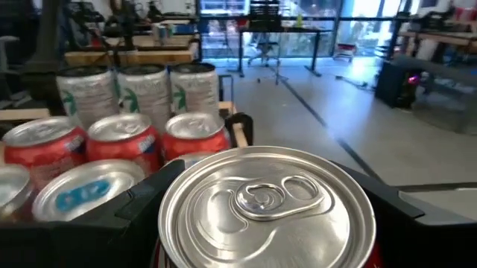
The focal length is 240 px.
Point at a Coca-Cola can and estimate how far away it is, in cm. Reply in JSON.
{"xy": [17, 196], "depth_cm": 13.4}
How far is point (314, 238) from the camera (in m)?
0.061
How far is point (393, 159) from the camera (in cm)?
201.3
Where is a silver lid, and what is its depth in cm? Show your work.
Pixel: (265, 208)
Opposite edges: (160, 206), (371, 206)
Size in pixels = 371 - 160 = 211 px
Physical size: about 6.1 cm
Depth = focal length * physical size / size in pixels = 240 * 6.1 / 211 = 6.9 cm
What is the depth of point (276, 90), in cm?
361.1
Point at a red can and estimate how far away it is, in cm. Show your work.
Pixel: (123, 135)
Opposite edges: (88, 130), (160, 149)
Size in pixels = sqrt((160 - 88)^2 + (149 - 130)^2) = 74 px
Physical size: about 6.9 cm
Depth = focal length * physical size / size in pixels = 240 * 6.9 / 74 = 22.4 cm
